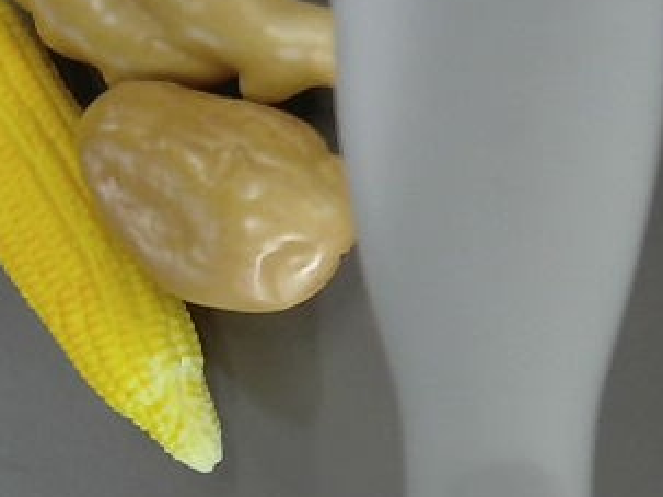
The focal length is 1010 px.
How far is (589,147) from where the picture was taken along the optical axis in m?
0.139

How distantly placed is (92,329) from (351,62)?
215 millimetres

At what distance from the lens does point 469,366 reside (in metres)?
0.141

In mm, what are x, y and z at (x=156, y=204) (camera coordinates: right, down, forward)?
(-51, -13, 302)

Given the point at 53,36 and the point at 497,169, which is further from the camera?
the point at 53,36

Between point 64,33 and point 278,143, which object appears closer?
point 278,143

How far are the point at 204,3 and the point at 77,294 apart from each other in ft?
0.335

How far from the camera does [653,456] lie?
294 millimetres

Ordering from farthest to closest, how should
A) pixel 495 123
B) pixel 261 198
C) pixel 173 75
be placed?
pixel 173 75, pixel 261 198, pixel 495 123

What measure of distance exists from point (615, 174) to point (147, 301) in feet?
0.728

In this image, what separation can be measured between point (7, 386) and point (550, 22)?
342 mm

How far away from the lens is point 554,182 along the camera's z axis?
0.138m

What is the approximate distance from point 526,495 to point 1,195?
0.247 m

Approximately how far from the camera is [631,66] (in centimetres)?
14.3

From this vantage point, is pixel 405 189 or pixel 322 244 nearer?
pixel 405 189

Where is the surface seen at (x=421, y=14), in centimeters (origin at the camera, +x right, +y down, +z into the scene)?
(1.2, -3.1, 13.5)

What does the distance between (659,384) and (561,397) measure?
158mm

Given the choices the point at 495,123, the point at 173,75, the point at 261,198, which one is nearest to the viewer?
the point at 495,123

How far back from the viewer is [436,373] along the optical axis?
143mm

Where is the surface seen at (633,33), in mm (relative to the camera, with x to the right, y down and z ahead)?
(43, -30, 143)

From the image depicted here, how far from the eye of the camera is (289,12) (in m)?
0.311

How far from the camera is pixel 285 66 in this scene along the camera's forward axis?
12.28 inches

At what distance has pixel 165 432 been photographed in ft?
1.122
